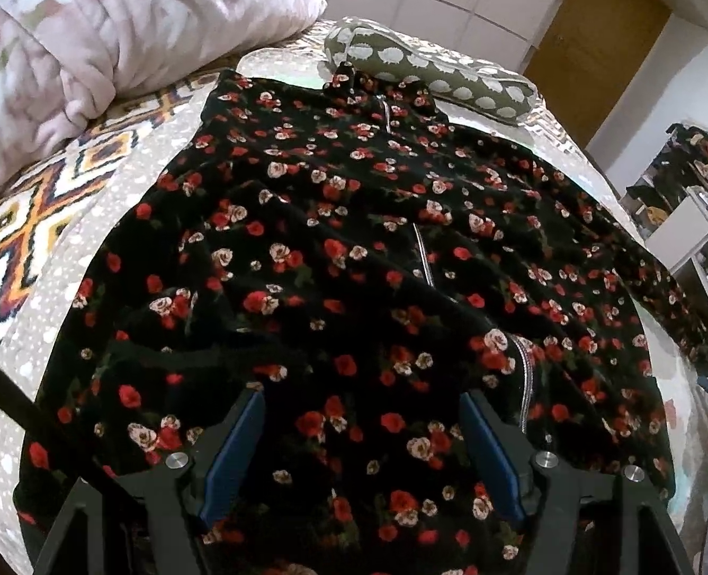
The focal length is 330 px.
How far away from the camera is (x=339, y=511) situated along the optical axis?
4.90 inches

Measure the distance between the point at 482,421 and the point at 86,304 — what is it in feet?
0.674

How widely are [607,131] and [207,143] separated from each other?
354.9 cm

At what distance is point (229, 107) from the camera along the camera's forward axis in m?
0.280

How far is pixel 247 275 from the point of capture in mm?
206

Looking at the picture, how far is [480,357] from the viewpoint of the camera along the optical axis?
17.2 centimetres

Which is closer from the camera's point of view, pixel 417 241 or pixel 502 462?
pixel 502 462

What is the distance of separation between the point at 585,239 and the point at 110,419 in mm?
472

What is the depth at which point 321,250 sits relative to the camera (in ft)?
0.680

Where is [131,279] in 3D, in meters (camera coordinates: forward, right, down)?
(0.169, -0.139, -0.007)

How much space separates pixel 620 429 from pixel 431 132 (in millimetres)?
409

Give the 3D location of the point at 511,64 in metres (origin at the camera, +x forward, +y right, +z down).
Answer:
(1.617, 1.028, -1.515)

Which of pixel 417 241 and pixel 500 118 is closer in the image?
pixel 417 241

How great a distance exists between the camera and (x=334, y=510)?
0.124 metres

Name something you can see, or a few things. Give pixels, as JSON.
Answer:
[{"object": "bed", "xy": [48, 323]}]

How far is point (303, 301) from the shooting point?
7.78 inches

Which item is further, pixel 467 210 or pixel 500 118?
pixel 500 118

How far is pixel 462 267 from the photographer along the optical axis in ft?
0.822
